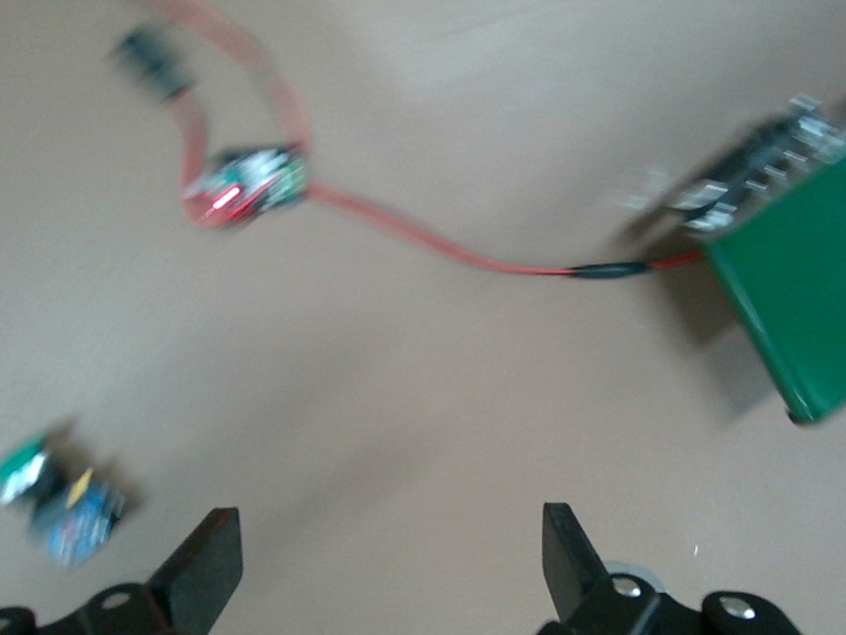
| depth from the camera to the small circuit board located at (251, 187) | 316mm. |
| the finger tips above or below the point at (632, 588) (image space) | Above. |
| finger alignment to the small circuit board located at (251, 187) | 98mm to the left and 132mm up. |
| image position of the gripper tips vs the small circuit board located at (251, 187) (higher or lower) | Lower. |
